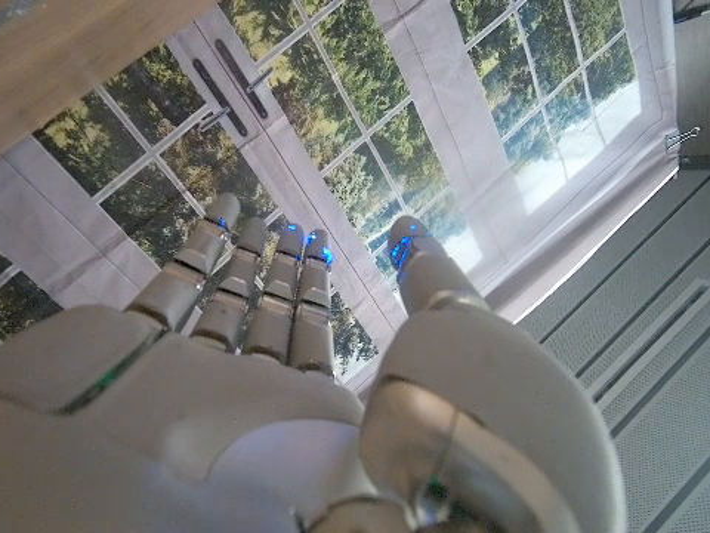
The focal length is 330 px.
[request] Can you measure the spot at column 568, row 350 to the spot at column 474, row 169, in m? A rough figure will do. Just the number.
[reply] 1.09
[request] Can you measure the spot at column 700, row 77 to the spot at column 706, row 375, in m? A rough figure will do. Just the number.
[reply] 1.25
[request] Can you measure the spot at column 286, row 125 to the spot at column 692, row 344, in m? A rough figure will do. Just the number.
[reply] 1.63
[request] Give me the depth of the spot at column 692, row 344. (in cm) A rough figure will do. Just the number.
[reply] 137
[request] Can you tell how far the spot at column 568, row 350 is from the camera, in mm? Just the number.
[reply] 1507
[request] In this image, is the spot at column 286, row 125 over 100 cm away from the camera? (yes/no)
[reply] no
